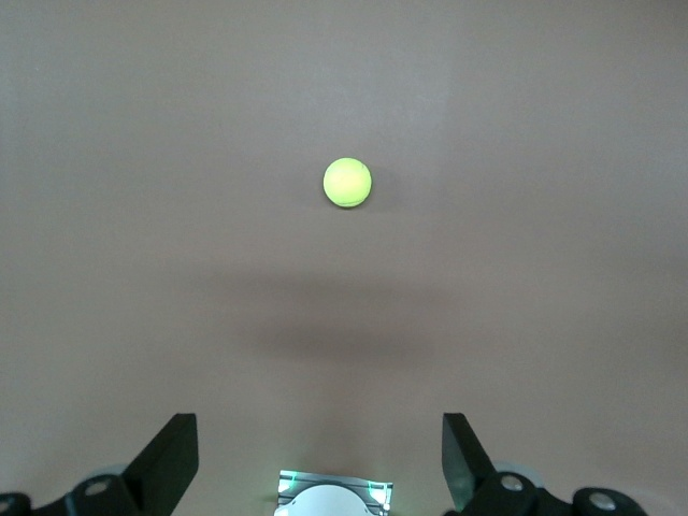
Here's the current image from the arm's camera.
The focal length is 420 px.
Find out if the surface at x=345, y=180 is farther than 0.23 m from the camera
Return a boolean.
True
